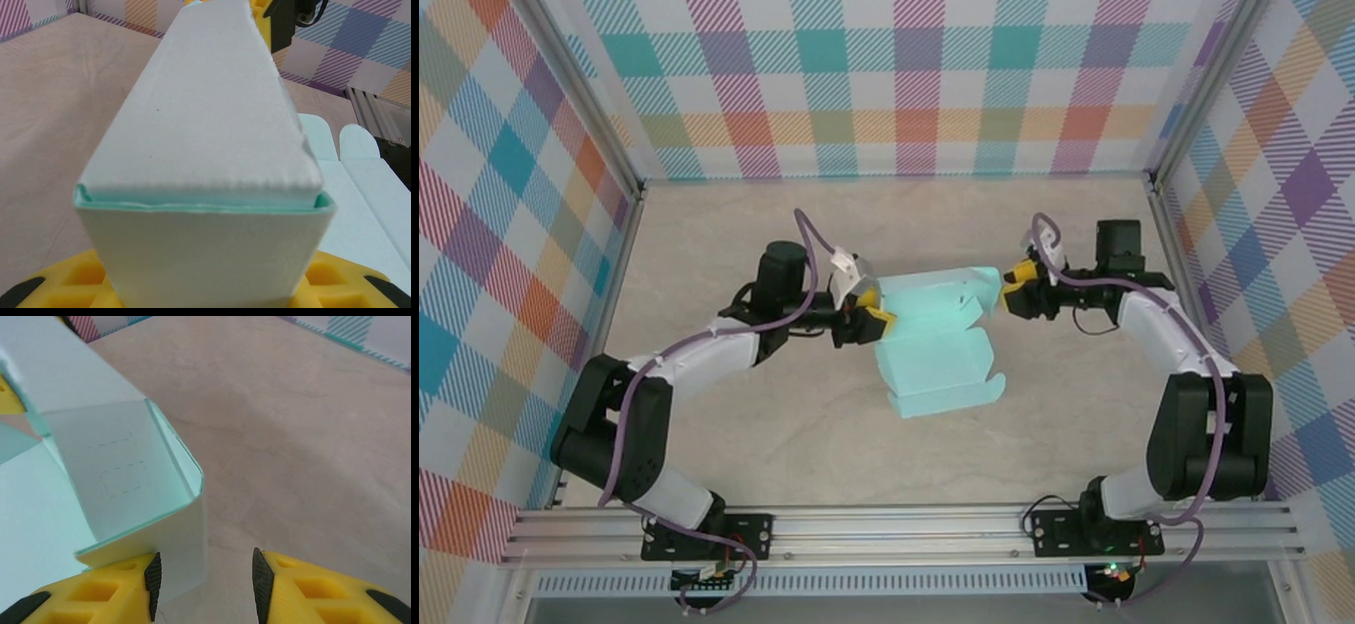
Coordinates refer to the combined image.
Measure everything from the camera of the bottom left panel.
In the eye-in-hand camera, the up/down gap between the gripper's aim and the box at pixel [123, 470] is 3.3 cm up.
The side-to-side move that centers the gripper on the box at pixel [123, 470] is 3.0 cm left.
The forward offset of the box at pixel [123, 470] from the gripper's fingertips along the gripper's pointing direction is 1.2 cm.
